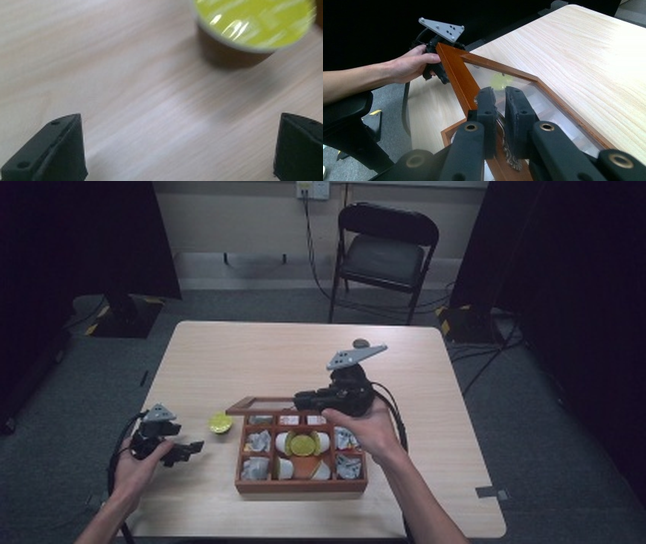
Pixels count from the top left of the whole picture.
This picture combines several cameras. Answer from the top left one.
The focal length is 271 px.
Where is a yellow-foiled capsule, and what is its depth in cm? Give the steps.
Location: (252, 4)
Edge pixels: (195, 8), (315, 8)
Span in pixels = 315 - 195 = 120 px
True span ≈ 5.3 cm
Distance from the camera = focal length × true span / span in pixels = 271 × 5.3 / 120 = 12.0 cm
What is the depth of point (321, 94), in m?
0.145
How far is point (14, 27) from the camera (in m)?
0.150
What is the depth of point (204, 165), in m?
0.126
